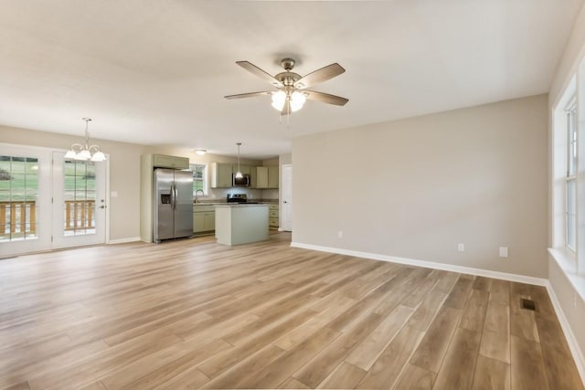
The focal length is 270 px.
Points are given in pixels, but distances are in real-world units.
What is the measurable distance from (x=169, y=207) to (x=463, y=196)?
633cm

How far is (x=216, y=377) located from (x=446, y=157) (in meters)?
4.12

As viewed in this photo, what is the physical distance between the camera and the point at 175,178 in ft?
22.8

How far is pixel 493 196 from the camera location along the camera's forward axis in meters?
3.76

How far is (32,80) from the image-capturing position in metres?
2.98

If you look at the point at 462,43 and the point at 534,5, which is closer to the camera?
the point at 534,5

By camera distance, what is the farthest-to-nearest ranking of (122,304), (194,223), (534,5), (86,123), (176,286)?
(194,223) > (86,123) > (176,286) > (122,304) > (534,5)

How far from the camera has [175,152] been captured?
24.9 feet

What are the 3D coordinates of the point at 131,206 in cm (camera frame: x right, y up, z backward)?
(-402, -30, -671)

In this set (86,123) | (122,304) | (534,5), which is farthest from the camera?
(86,123)

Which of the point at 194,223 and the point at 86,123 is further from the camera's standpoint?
the point at 194,223

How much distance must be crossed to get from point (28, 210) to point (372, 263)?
258 inches

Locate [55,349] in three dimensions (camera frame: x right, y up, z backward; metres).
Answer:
(-1.79, -1.17, -2.03)

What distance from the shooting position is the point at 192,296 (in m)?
3.08

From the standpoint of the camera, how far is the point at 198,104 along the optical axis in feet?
12.5

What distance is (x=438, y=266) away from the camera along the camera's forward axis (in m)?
4.18

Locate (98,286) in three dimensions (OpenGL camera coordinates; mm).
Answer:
(-2453, -1154, -3400)

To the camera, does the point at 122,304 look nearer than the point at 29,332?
No

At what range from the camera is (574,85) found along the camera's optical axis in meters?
2.26

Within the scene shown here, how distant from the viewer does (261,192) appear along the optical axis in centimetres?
1015

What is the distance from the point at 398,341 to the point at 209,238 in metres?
5.86

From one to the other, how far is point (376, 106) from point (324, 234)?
2.74m

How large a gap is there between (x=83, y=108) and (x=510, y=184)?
20.0 feet
